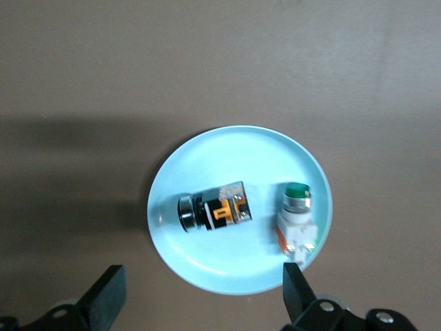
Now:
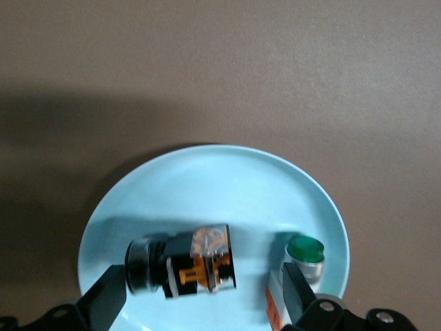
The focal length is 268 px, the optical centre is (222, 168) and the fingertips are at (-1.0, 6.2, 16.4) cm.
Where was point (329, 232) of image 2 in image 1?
[314, 178]
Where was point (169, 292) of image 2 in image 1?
[209, 226]
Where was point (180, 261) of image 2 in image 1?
[213, 204]
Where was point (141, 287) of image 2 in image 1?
[191, 226]
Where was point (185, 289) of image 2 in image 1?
[219, 223]
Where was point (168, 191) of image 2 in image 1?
[198, 163]
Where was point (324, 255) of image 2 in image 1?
[311, 193]
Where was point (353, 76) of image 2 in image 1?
[316, 67]
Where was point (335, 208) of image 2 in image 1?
[315, 161]
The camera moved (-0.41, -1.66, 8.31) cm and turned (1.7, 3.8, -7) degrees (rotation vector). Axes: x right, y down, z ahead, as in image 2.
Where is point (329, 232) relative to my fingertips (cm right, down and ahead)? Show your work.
Match in image 1: (314, 178)
Lens distortion: small
Corrected for the turn = (314, 178) rotated by (-1.7, -3.8, 7) degrees = (292, 196)
Shift in x = 292 - 329 = -37 px
Pixels from centre = 292 - 222 = 70 px
Depth = (focal length * move right - pixels from centre * move ahead) / shift = (268 * (-0.41) - 70 * 8.31) / (-37) = (-109.88 - 581.7) / (-37) = -691.58 / (-37) = 18.7 cm
Right of the camera = (x - centre x) * depth / focal length = (329 - 222) * 18.7 / 268 = 7.5 cm
Down from the camera = (y - centre y) * depth / focal length = (232 - 168) * 18.7 / 268 = 4.5 cm
From the fingertips = (right, down, depth) - fingertips = (7.5, 4.5, 18.7) - (-1.0, 6.2, 16.4) = (8.5, -1.7, 2.3) cm
Between the fingers? no
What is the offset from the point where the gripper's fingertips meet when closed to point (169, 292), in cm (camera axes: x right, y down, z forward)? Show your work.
Match in image 1: (209, 226)
Lens distortion: small
Corrected for the turn = (209, 226) rotated by (-1.7, -3.8, 7) degrees = (183, 232)
Shift in y = 232 - 292 = -60 px
Pixels from centre = 232 - 168 = 64 px
Depth = (focal length * move down - pixels from centre * move ahead) / shift = (268 * (-1.66) - 64 * 8.31) / (-60) = (-444.88 - 531.84) / (-60) = -976.72 / (-60) = 16.3 cm
Right of the camera = (x - centre x) * depth / focal length = (169 - 222) * 16.3 / 268 = -3.2 cm
Down from the camera = (y - centre y) * depth / focal length = (292 - 168) * 16.3 / 268 = 7.5 cm
From the fingertips = (right, down, depth) - fingertips = (-3.2, 7.5, 16.3) - (-1.0, 6.2, 16.4) = (-2.2, 1.3, -0.1) cm
Between the fingers? maybe
